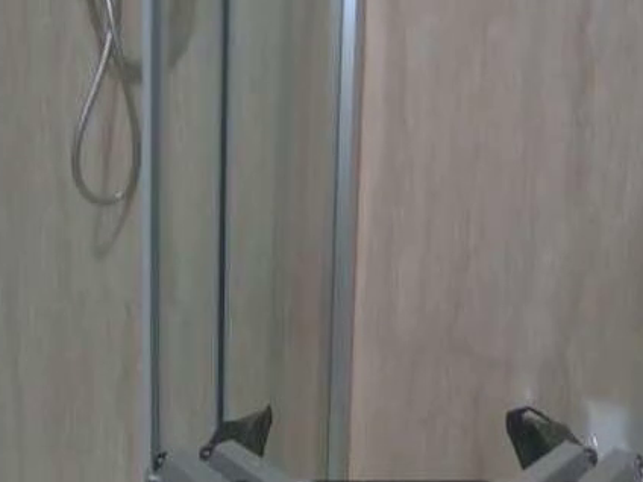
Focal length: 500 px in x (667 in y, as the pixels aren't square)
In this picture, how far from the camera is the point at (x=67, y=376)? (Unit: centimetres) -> It's roughly 90.0 centimetres from the lens.
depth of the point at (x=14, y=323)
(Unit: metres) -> 0.909 metres, roughly.
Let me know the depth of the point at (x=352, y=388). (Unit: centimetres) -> About 87.1 centimetres.
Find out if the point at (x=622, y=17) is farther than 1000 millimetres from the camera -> No.
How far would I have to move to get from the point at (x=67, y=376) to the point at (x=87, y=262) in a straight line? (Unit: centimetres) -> Around 15.8 centimetres, point to point.
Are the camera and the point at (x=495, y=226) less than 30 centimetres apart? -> No.
